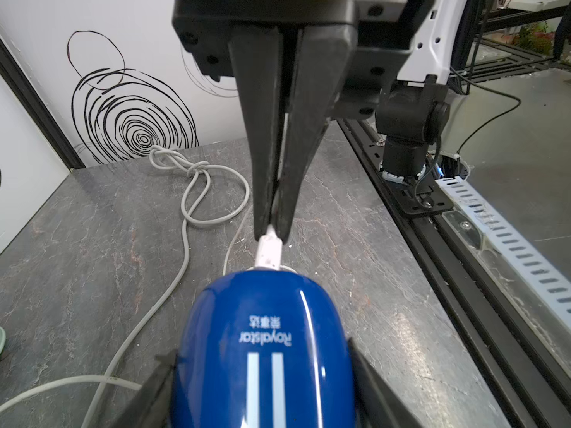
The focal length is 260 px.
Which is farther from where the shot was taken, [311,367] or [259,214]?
[259,214]

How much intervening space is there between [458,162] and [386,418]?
0.504 meters

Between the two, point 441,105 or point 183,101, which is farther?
point 183,101

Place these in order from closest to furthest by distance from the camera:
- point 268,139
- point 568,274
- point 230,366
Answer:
point 230,366, point 268,139, point 568,274

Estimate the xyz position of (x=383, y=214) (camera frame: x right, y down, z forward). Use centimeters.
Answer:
(14.6, 0.2, 40.9)

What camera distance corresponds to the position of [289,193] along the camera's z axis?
11.0 centimetres

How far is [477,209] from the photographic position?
391mm

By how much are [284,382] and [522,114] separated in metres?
0.713

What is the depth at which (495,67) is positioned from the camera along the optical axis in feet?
2.435

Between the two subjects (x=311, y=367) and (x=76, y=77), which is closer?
(x=311, y=367)

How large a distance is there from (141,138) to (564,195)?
2.800 feet

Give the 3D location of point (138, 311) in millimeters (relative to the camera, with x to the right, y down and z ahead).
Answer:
(-199, 124, 335)

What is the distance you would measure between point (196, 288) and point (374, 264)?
0.240 meters

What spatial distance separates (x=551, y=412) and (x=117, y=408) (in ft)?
1.295

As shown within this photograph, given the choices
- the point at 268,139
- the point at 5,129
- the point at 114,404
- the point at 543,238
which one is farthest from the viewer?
the point at 5,129

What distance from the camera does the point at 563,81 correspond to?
63.5 centimetres

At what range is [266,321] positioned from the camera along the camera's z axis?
0.077m

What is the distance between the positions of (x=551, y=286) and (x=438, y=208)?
5.36 inches

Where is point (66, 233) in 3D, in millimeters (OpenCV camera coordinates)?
(-425, 36, 467)

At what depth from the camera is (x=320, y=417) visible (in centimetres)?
6.6

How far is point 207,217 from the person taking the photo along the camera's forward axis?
1.483 feet

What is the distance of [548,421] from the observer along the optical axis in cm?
22.8

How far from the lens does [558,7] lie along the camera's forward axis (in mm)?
994
